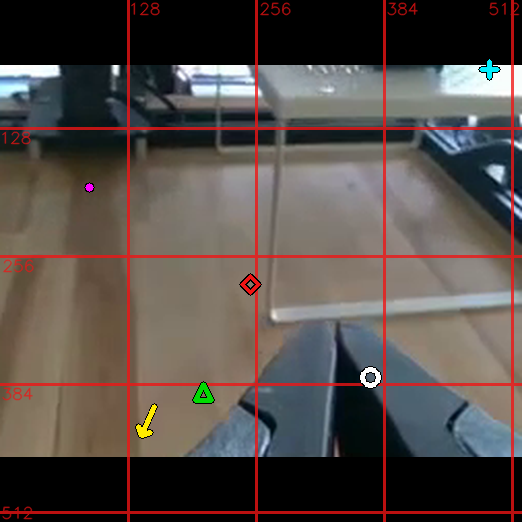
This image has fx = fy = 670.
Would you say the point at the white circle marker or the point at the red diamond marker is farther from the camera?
The point at the red diamond marker
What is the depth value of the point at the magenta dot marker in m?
About 0.623 m
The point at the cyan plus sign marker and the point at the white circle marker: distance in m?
About 0.419 m
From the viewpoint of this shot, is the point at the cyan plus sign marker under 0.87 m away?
Yes
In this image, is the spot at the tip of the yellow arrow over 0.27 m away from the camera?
Yes
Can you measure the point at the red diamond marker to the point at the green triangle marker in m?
About 0.121 m
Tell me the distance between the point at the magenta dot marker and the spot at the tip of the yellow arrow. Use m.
About 0.323 m
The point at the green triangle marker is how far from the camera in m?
About 0.391 m
